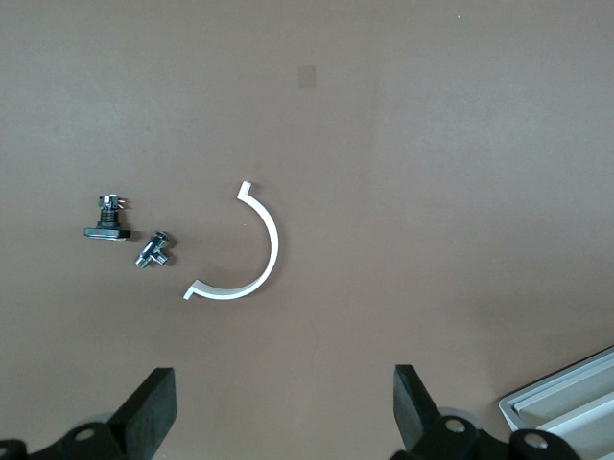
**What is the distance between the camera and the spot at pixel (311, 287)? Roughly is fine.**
Roughly 56 centimetres.

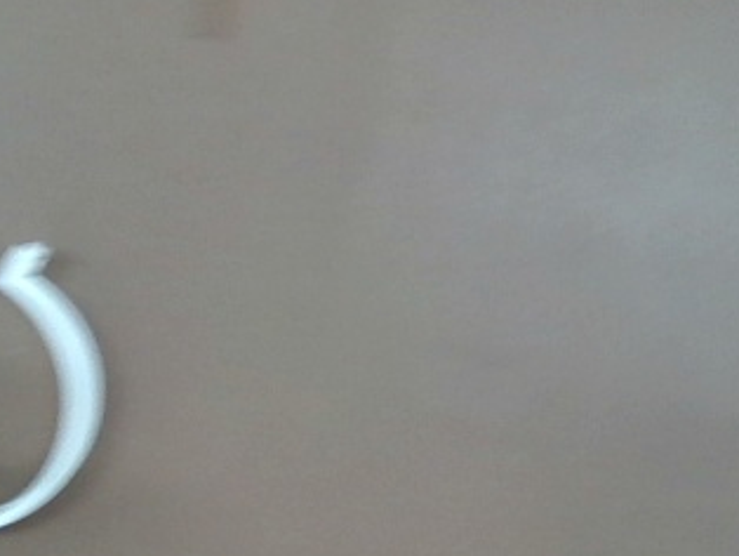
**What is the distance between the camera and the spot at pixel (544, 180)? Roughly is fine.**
Roughly 55 centimetres.

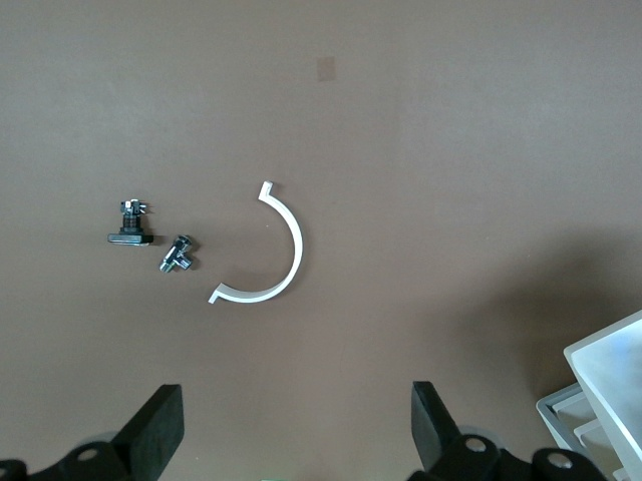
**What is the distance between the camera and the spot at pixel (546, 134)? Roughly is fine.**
Roughly 51 centimetres.

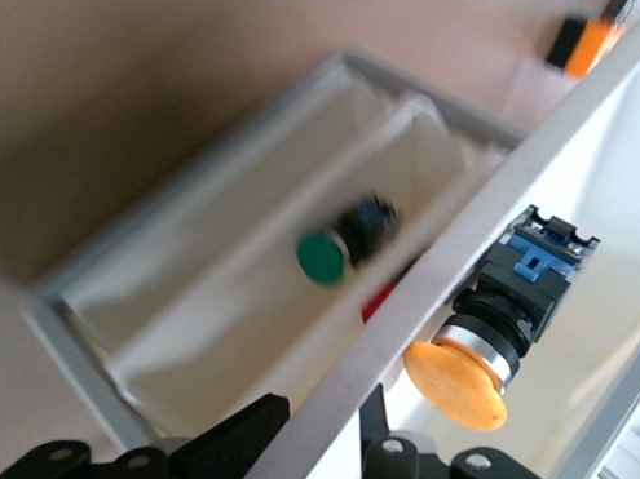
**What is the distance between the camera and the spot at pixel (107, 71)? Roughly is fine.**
Roughly 27 centimetres.

